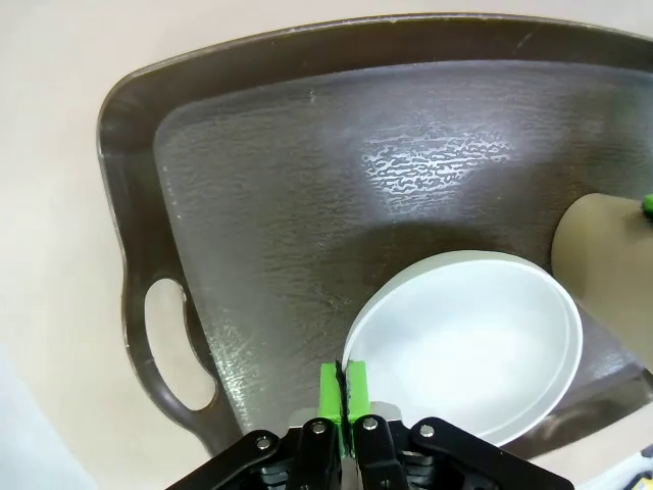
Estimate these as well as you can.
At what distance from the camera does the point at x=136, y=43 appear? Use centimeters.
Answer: 13.8 cm
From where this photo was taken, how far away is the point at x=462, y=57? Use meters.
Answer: 0.156 m
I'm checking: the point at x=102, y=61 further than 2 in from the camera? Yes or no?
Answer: yes
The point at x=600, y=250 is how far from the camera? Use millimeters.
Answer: 147 mm
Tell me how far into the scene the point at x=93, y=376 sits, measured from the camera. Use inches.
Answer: 7.6 in
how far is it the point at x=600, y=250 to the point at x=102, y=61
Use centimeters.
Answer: 25.9 cm
